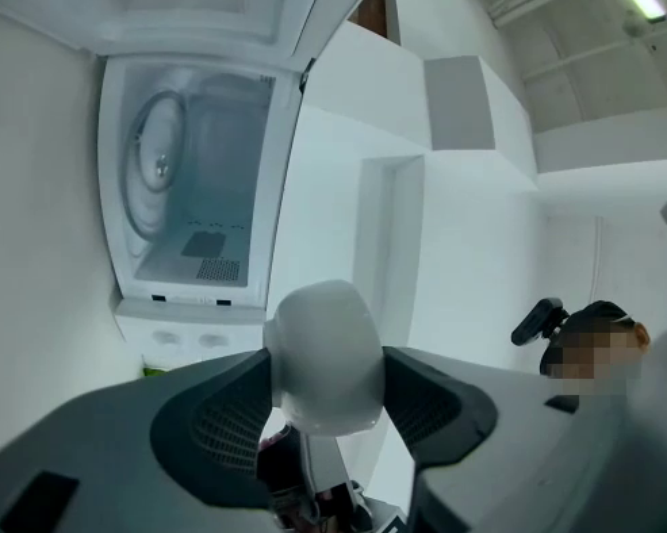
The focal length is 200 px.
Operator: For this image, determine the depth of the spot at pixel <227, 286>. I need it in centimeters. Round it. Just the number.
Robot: 28
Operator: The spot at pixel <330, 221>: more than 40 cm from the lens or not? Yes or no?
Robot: Yes
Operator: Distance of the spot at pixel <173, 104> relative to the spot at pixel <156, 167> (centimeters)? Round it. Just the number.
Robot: 11
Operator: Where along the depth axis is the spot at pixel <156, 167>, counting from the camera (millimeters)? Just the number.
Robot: 239
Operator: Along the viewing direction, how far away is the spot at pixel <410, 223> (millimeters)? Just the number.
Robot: 649
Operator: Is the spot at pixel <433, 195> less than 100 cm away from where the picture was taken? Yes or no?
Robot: Yes
